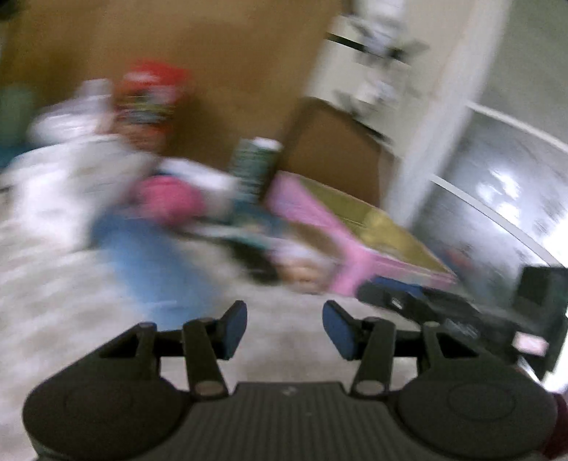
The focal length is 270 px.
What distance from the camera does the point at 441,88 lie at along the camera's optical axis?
0.640m

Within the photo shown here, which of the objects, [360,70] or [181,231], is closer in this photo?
[181,231]

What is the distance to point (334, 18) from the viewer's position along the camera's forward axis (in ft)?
1.452

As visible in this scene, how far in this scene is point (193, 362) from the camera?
0.067m

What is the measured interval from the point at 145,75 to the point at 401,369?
0.496 metres

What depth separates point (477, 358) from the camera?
6.0cm

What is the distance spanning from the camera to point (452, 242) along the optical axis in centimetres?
62.2

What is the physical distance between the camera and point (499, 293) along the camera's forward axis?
48.3 cm

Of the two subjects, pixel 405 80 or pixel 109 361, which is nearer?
pixel 109 361

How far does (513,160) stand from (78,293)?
32.99 inches

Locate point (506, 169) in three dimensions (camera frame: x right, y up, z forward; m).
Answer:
(0.563, 0.165, 0.508)

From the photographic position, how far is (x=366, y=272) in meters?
0.327

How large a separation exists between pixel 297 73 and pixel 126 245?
46.9cm

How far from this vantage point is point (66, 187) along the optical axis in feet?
0.548

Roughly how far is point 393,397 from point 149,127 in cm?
41.3

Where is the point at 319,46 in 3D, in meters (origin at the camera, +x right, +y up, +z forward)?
(0.071, 0.385, 0.470)

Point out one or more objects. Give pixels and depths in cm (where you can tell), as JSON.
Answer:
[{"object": "blue cloth", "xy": [143, 255], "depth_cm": 18.7}, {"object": "carpet", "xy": [44, 302]}]

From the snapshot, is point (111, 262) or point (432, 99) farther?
point (432, 99)
